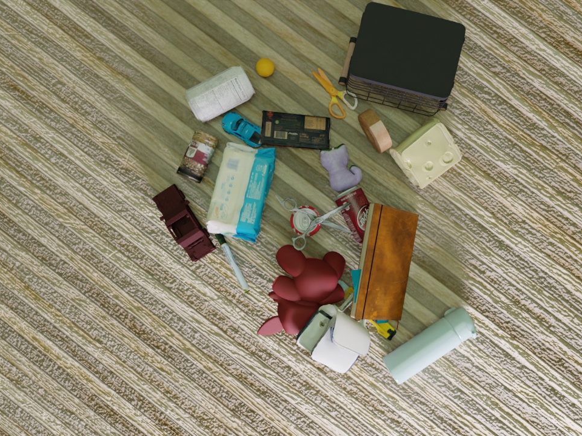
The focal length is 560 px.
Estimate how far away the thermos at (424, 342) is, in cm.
117.4
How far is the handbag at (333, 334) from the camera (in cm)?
113.7
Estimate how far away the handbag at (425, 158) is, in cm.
118.1
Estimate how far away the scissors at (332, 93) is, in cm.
122.5
